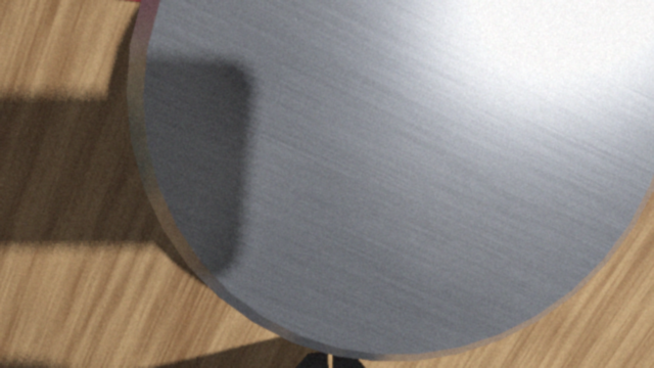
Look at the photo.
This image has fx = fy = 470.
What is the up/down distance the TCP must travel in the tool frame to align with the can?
Up: 4.9 cm.
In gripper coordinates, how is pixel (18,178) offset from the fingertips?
Left: 7.1 cm, then up: 3.8 cm, then forward: 1.2 cm.
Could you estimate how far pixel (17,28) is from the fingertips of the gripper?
Approximately 9.8 cm.
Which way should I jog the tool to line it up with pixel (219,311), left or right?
Left.
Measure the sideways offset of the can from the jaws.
Right: 0.9 cm.
